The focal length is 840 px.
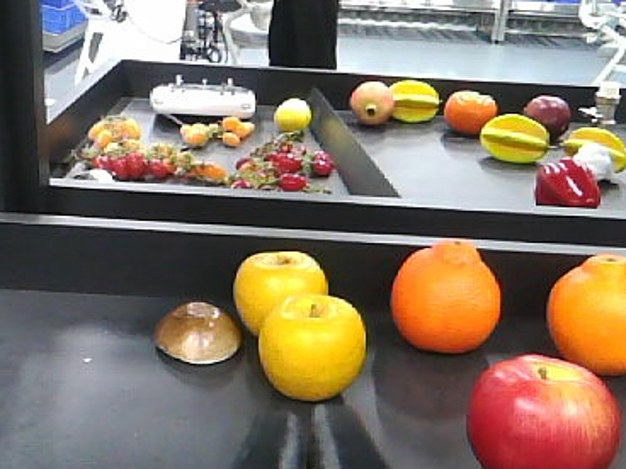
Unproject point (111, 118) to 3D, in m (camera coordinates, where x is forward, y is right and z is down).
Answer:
(1.276, -0.304, -0.175)

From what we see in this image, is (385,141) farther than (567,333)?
Yes

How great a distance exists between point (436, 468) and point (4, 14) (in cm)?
55.7

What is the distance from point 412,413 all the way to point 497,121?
0.769m

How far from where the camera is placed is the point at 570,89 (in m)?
1.535

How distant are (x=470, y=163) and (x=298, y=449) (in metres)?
1.228

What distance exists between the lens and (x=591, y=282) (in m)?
0.703

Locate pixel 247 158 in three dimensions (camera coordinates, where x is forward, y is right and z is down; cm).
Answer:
(118.0, -9.1, -10.5)

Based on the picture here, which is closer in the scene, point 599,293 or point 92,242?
point 599,293

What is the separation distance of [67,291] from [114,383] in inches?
7.06

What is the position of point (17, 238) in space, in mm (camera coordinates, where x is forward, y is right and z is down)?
(781, -274, 4)

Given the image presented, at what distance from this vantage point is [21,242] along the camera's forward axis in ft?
2.569

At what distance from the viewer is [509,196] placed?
1.153 meters

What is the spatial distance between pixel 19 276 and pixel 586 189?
0.672 m

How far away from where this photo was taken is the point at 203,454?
1.899 feet

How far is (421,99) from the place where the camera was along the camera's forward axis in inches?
58.66

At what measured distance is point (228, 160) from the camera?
4.033ft

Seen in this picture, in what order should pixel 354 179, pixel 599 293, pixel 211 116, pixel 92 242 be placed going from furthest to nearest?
pixel 211 116 > pixel 354 179 > pixel 92 242 > pixel 599 293

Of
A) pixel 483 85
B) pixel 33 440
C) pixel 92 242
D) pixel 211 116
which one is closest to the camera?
pixel 33 440

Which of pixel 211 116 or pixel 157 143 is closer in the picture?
pixel 157 143

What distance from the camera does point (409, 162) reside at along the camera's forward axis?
1279mm

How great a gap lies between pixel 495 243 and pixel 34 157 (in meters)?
0.460

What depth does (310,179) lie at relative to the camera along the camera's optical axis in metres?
1.182
